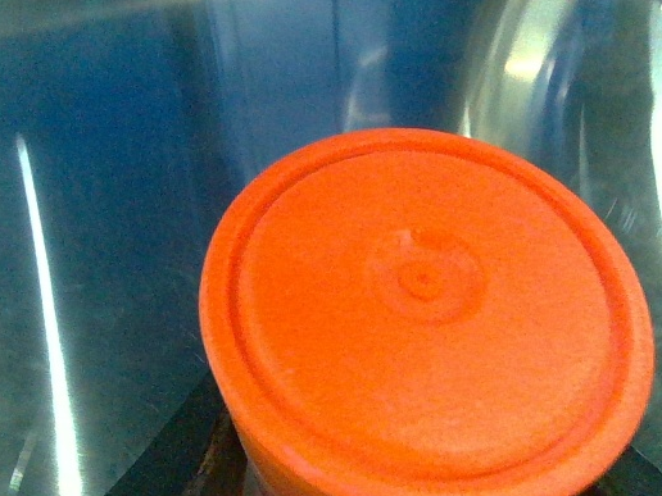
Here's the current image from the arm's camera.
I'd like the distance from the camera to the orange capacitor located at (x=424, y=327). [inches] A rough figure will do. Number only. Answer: 2
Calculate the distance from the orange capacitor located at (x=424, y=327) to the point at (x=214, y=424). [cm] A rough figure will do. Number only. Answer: 3
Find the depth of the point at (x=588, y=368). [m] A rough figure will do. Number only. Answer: 0.06
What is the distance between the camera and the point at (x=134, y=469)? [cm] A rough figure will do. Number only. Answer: 7
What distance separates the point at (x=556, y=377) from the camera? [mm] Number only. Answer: 58
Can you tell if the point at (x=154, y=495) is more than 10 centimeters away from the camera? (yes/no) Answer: No.
